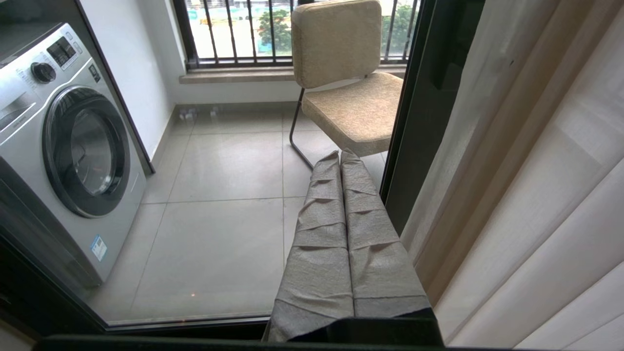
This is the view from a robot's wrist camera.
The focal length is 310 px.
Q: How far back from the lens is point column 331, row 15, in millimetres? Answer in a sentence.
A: The distance from the camera to point column 331, row 15 is 1515 mm.
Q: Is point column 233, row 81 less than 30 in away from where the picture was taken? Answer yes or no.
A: No
